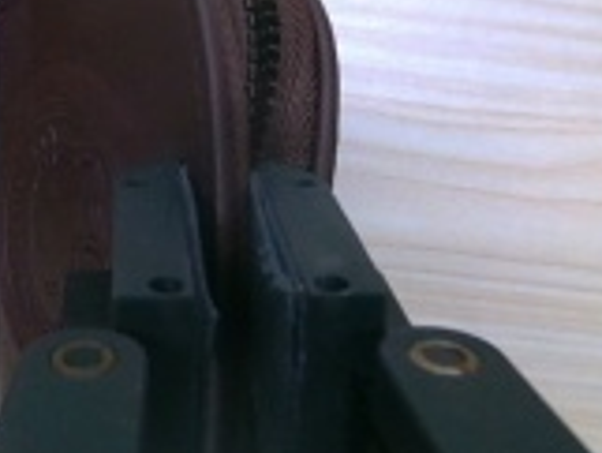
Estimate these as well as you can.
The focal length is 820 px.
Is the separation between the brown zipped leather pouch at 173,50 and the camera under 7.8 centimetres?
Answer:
no
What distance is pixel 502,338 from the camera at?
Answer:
26.3 centimetres
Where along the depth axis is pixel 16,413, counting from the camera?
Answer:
6.2 centimetres
